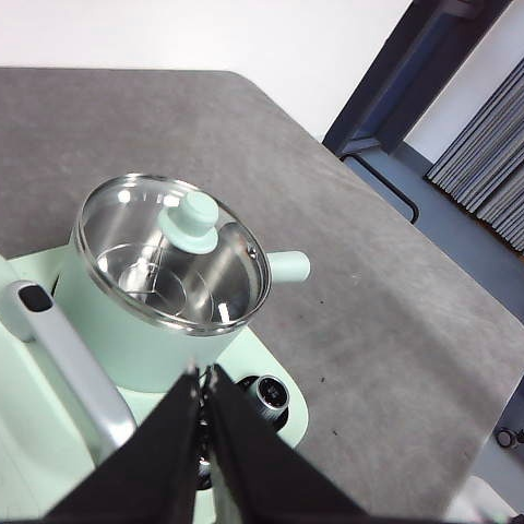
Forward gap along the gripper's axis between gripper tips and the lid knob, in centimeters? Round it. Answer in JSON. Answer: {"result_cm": 24}
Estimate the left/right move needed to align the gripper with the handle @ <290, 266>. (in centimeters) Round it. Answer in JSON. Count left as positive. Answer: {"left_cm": -8}
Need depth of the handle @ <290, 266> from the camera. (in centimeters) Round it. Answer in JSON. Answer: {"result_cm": 48}
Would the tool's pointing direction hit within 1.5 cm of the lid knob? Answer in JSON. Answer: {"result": false}
